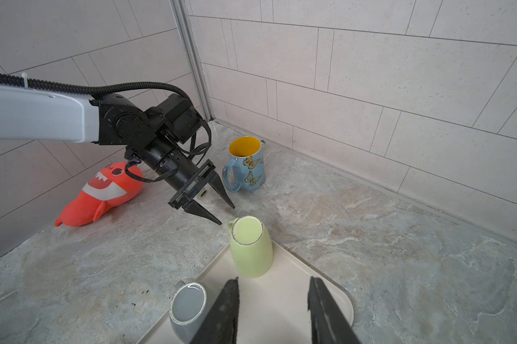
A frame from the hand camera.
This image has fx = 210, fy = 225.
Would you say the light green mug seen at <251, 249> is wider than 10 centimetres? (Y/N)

N.

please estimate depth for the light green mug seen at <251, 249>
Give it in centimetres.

36.2 centimetres.

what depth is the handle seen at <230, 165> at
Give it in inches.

20.3 inches.

